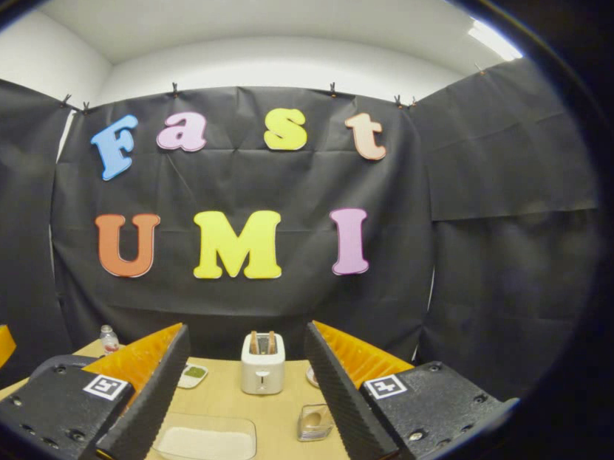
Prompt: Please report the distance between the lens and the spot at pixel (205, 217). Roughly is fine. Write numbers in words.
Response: ninety-four centimetres

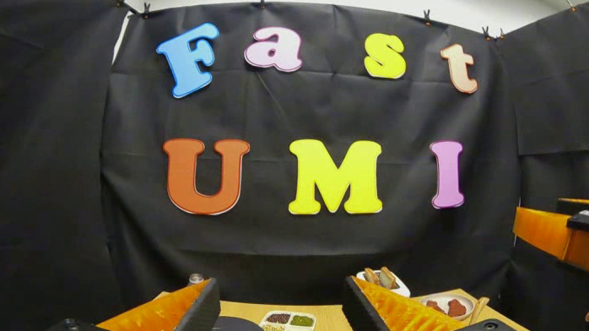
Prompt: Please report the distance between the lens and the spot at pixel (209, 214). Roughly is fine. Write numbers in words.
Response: eighty-nine centimetres

